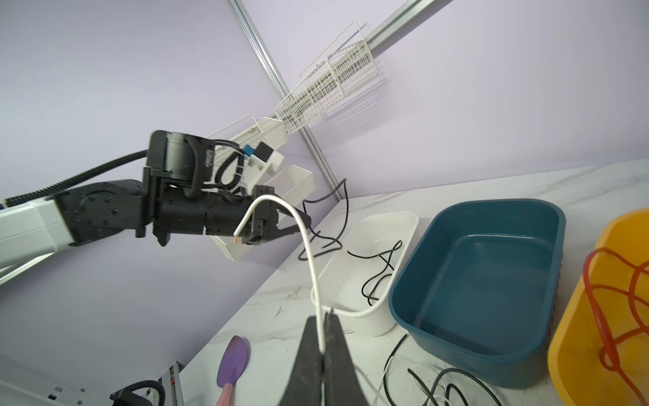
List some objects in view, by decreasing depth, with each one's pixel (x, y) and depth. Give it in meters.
white wire basket: [347, 64]; 0.602 m
white plastic bin: [341, 282]; 0.484 m
purple spatula: [234, 361]; 0.477 m
blue plastic bin: [477, 293]; 0.326 m

